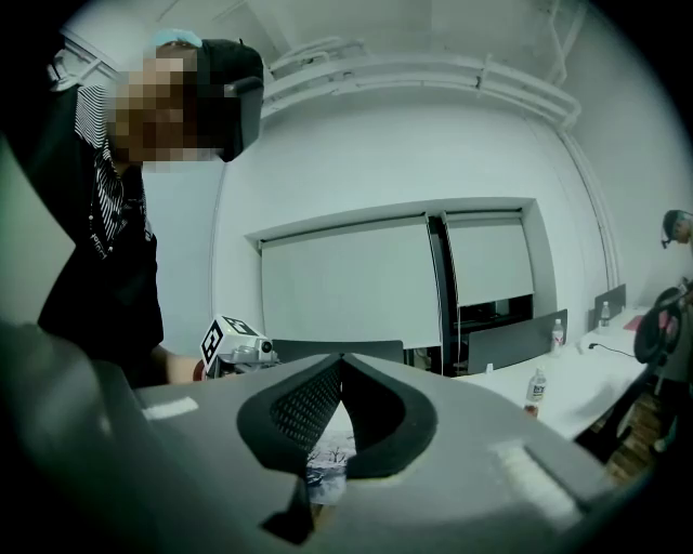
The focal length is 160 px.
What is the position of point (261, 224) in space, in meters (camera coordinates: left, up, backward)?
(0.583, 0.347, -1.026)

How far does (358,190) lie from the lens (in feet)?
2.800

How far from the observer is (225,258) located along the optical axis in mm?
1000

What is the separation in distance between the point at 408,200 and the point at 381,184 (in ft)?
0.578

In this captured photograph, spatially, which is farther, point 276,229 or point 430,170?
point 276,229

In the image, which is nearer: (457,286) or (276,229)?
(457,286)

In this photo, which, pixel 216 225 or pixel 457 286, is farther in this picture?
pixel 216 225

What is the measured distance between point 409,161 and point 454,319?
883mm

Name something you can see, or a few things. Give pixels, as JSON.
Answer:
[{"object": "mat", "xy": [325, 456]}]

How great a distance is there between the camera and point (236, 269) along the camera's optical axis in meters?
1.059

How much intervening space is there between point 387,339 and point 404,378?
2.646 ft

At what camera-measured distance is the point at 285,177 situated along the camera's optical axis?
1026mm

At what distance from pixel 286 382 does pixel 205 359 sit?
0.238 meters

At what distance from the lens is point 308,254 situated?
1.048m

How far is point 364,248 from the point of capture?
3.004ft

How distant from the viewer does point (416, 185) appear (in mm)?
764

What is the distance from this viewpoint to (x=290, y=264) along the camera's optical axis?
1.075 metres

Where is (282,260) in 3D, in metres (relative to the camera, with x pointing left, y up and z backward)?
(0.447, 0.102, -1.091)
